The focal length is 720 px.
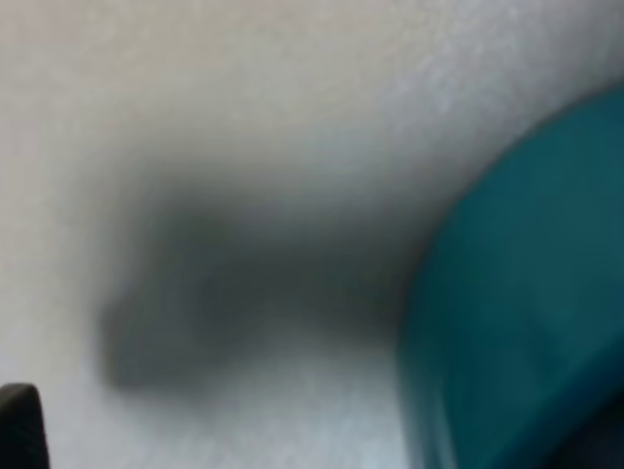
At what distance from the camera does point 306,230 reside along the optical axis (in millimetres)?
137

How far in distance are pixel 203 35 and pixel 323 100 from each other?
0.93 inches

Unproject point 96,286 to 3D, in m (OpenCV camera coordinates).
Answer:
(-0.043, 0.010, 0.144)

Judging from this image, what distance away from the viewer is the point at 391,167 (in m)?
0.133

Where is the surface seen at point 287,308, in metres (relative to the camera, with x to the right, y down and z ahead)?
(-0.005, 0.015, 0.143)

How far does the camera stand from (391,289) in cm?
14.0

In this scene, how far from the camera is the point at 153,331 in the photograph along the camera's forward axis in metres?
0.146

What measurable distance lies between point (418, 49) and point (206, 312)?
0.212 feet

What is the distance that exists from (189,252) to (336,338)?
3.4 centimetres

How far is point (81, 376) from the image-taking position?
0.150 metres

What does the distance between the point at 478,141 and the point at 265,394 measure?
66 mm

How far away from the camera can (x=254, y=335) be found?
0.476ft

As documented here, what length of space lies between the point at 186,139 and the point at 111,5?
2.6cm

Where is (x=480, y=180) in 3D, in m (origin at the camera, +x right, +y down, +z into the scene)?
(0.030, -0.010, 0.129)

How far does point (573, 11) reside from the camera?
0.122m

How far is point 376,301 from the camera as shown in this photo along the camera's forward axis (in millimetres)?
141

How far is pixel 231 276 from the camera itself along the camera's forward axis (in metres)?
0.141
